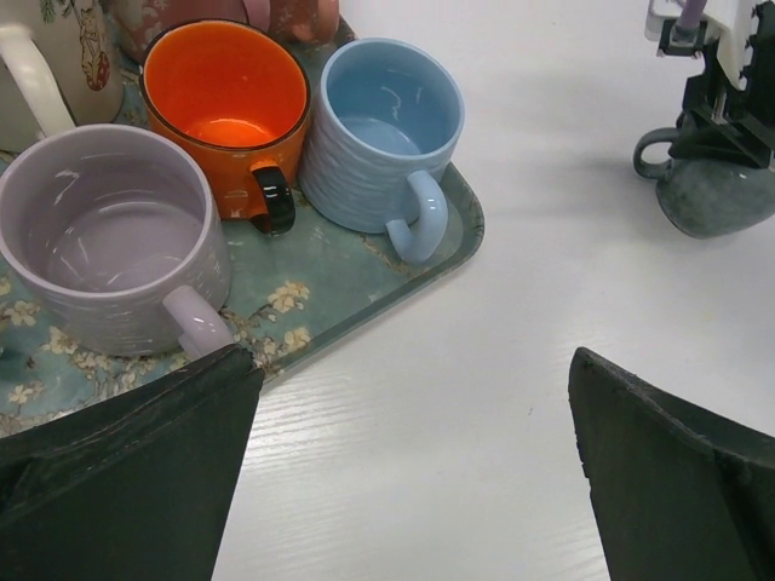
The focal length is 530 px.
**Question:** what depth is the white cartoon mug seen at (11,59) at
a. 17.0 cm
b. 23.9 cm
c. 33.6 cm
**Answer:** b.

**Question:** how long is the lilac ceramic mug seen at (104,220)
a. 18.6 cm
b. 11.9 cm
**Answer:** b.

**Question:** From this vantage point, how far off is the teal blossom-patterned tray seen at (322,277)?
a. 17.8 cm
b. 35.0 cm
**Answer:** b.

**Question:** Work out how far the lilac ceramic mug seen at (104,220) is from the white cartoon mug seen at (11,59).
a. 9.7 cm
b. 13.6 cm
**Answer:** a.

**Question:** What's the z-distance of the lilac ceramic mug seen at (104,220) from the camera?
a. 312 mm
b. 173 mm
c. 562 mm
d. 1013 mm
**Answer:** a.

